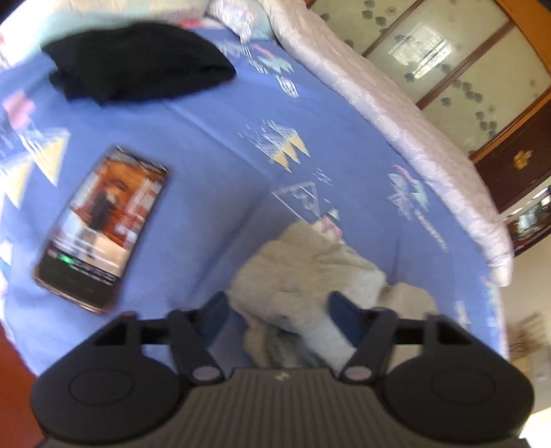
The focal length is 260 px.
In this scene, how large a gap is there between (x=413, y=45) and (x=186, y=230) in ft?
7.504

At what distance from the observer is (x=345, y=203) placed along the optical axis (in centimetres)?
42.2

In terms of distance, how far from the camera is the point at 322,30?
3.440ft

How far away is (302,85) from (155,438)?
2.465 ft

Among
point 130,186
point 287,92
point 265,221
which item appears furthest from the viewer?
point 287,92

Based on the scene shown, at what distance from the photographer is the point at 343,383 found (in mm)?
57

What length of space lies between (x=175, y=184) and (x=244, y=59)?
0.462 m

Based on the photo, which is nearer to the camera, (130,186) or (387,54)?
(130,186)

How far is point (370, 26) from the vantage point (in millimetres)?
1472

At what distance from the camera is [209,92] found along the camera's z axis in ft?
1.223

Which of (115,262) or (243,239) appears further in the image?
(243,239)

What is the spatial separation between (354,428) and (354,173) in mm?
513

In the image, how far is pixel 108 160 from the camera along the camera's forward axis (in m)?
0.206

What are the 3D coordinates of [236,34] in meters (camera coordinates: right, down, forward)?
(-0.137, -0.614, 0.592)

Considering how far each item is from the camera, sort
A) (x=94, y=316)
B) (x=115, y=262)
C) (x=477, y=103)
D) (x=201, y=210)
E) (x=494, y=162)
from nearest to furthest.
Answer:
(x=94, y=316)
(x=115, y=262)
(x=201, y=210)
(x=477, y=103)
(x=494, y=162)

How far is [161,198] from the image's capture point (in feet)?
0.760

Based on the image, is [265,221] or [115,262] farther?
[265,221]

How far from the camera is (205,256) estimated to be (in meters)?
0.231

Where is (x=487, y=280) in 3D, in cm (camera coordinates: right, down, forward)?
(87.8, 18.3, 82.4)

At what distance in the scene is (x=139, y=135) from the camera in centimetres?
25.1

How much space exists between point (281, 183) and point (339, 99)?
579 millimetres

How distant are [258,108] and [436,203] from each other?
28.24 inches

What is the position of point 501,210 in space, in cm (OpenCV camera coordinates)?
(253.3, -30.6, 212.9)
